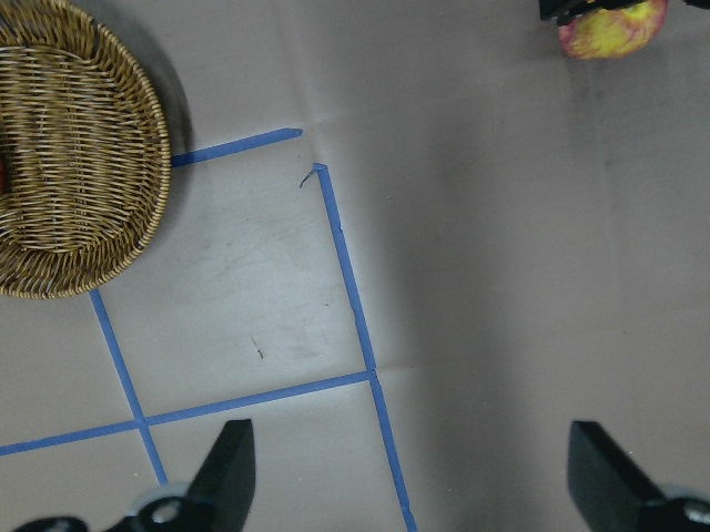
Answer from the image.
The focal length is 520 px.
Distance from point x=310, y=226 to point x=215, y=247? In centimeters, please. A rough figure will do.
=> It's about 9 cm.
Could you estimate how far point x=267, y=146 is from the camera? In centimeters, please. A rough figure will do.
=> Its depth is about 44 cm.
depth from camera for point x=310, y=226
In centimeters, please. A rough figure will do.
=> Around 46 cm.
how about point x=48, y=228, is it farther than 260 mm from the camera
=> Yes.
